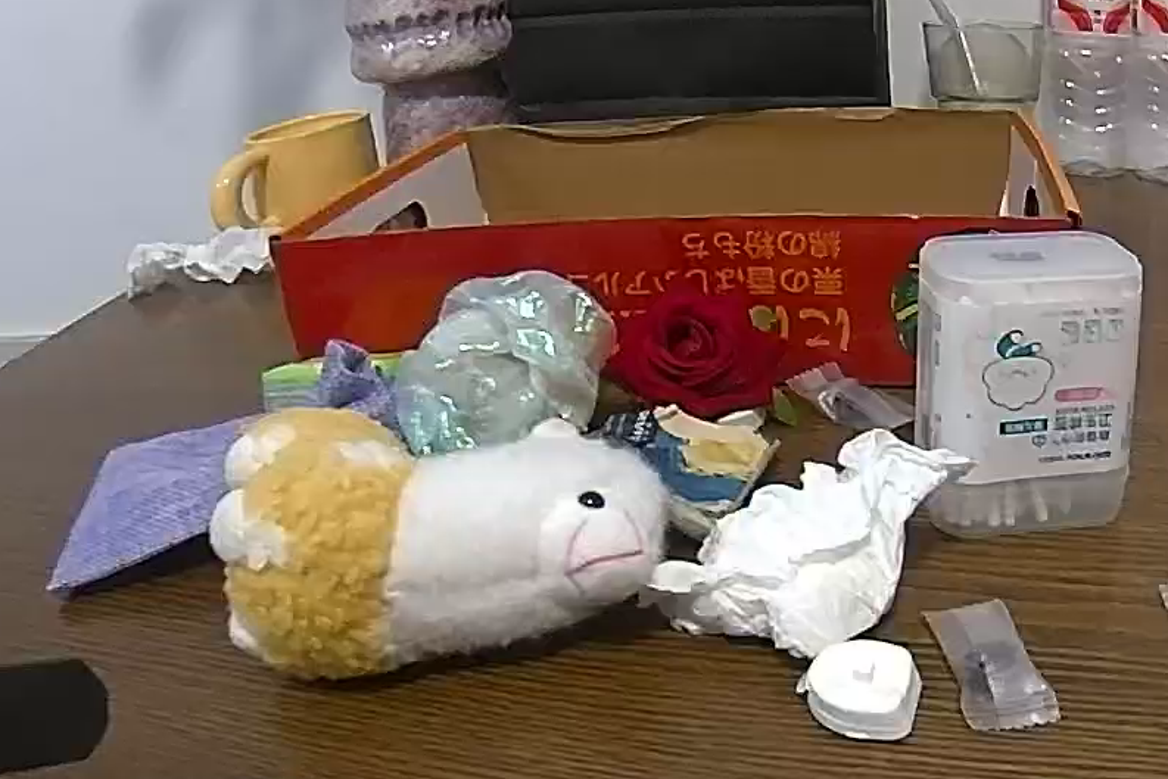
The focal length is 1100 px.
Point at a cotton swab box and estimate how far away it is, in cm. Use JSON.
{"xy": [1028, 386], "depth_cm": 30.0}
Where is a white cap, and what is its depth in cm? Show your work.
Location: (862, 691)
Opposite edges: (799, 679), (920, 699)
Size in pixels = sqrt((920 - 799)**2 + (699 - 679)**2) = 123 px
Physical size ~ 2.9 cm
Distance = focal length * physical size / size in pixels = 1100 * 2.9 / 123 = 25.9 cm
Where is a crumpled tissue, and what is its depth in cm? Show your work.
Location: (815, 555)
Opposite edges: (717, 634), (953, 453)
Size in pixels = sqrt((953 - 717)**2 + (634 - 453)**2) = 297 px
Physical size ~ 8.0 cm
Distance = focal length * physical size / size in pixels = 1100 * 8.0 / 297 = 29.6 cm
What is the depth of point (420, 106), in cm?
76.5
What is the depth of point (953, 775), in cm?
24.1
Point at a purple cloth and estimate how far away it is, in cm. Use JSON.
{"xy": [145, 504], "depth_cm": 35.2}
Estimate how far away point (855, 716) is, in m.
0.252
